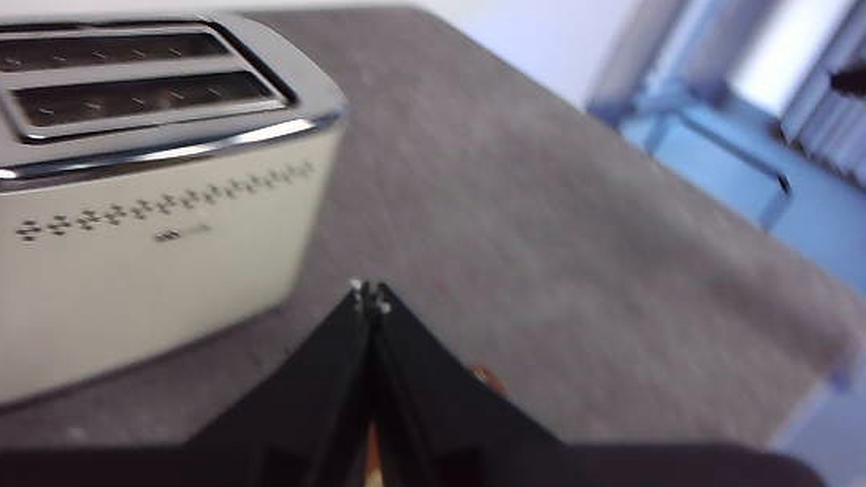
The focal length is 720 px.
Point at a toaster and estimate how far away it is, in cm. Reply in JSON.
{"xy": [91, 194], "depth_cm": 34.3}
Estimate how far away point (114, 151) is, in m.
0.35
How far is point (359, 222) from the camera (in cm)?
65.4
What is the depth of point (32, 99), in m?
0.36
